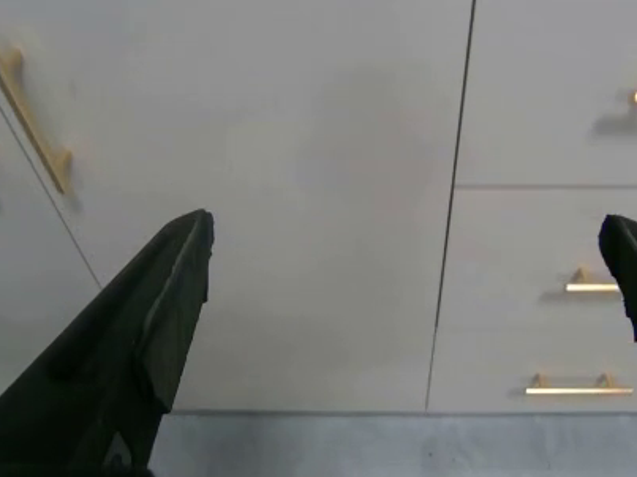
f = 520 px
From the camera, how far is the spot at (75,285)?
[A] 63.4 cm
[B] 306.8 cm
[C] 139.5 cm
A
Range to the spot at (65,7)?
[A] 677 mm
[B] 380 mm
B
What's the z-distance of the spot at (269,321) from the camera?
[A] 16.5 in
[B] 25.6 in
B
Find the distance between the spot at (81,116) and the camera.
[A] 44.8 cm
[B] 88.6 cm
A
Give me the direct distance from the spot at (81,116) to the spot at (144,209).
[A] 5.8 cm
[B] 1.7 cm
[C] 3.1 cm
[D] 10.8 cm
D
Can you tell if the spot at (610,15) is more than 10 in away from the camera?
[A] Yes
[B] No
A
